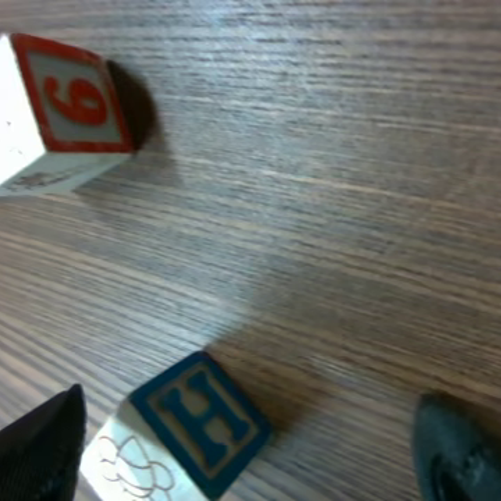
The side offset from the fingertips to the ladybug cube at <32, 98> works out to 4.9cm to the left.
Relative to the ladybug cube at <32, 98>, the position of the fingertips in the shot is lower.
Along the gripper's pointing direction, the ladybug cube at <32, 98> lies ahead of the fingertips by 3.4cm.
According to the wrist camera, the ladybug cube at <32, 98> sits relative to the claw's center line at 6.0cm up.
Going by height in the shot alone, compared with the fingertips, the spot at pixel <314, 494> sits lower.
